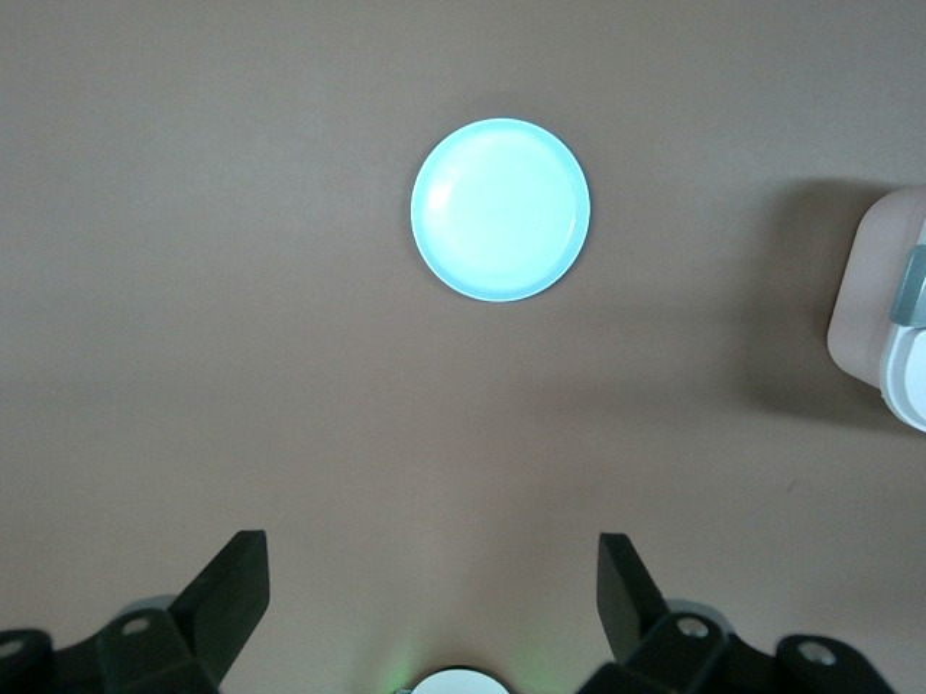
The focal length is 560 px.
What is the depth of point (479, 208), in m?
0.592
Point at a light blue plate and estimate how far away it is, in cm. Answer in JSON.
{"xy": [499, 195], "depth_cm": 58.8}
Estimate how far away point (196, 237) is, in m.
0.619
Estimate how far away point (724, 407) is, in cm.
62.9
